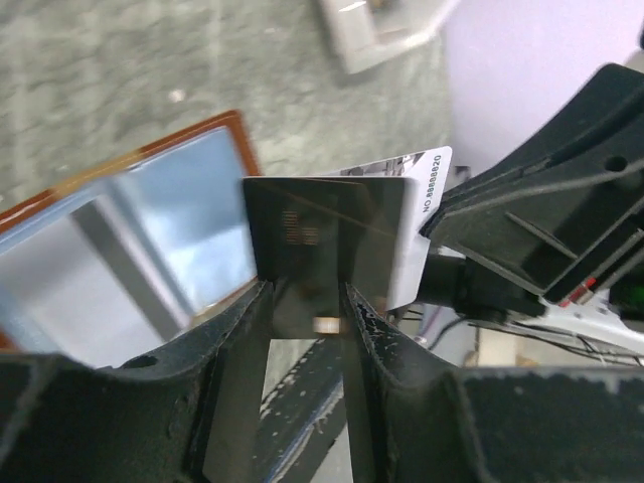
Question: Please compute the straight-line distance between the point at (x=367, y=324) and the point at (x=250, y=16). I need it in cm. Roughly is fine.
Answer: 24 centimeters

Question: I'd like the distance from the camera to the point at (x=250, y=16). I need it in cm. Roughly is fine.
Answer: 26 centimeters

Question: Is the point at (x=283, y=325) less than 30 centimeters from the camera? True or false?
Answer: true

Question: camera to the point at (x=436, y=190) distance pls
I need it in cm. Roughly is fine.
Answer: 14 centimeters

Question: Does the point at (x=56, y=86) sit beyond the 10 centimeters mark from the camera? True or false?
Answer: true

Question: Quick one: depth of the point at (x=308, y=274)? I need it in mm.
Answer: 146 millimeters

